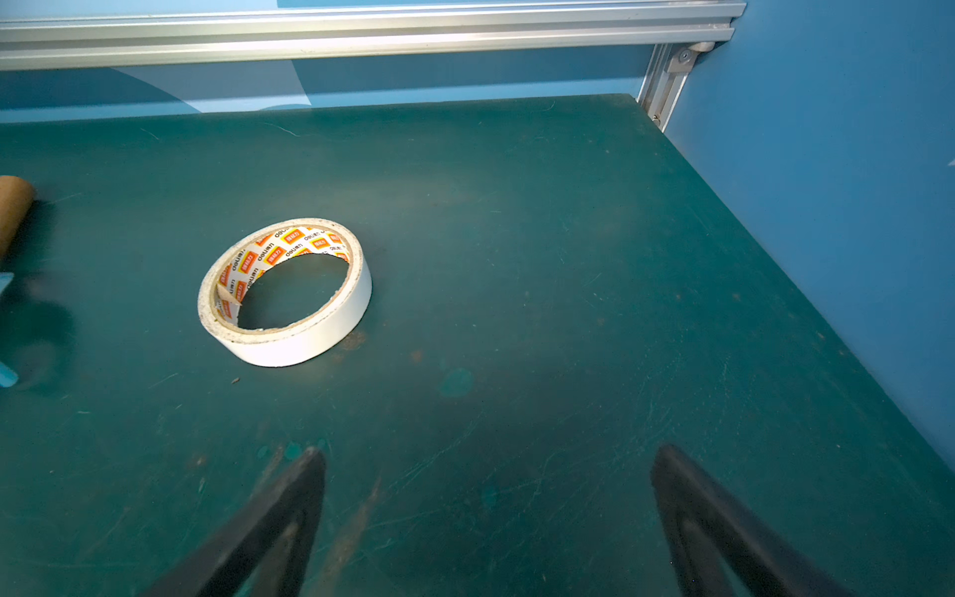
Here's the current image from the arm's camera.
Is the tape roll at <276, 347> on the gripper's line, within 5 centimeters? No
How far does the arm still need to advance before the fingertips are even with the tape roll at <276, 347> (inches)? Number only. 3.2
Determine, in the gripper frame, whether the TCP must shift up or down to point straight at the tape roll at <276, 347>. down
